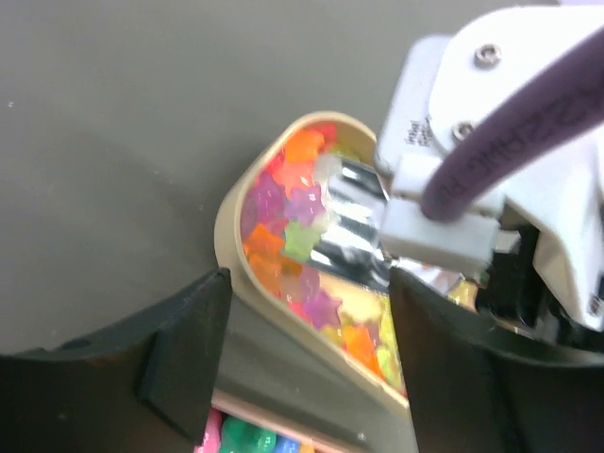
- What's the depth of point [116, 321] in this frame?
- 15.6 cm
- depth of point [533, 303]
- 11.0 cm
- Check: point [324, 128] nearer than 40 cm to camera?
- Yep
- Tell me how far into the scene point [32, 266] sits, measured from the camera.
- 14.4 cm
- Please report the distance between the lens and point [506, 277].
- 11.3 cm
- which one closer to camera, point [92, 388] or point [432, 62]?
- Point [92, 388]
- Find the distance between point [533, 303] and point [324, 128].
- 12.1 cm
